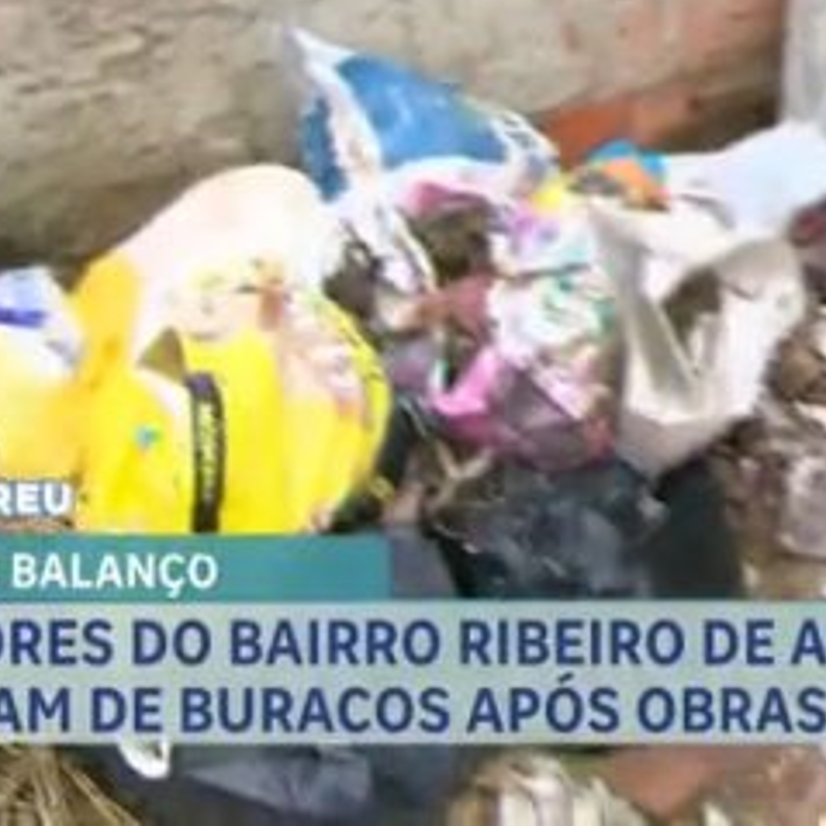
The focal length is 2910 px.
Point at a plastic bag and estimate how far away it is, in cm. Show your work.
Pixel: (226, 368)
Opposite edges: (212, 530), (243, 171)
Span in the image = sqrt((243 - 212)**2 + (530 - 171)**2) = 360 px
Real span ~ 43.2 cm
Distance = focal length * real span / span in the image = 2910 * 43.2 / 360 = 349.2 cm
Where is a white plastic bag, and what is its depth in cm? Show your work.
Pixel: (706, 354)
Opposite edges: (679, 464), (699, 205)
Span in the image = sqrt((699 - 679)**2 + (464 - 205)**2) = 260 px
Real span ~ 34.1 cm
Distance = focal length * real span / span in the image = 2910 * 34.1 / 260 = 381.7 cm
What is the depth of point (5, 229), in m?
3.803
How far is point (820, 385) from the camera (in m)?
3.890
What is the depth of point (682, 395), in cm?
379.3
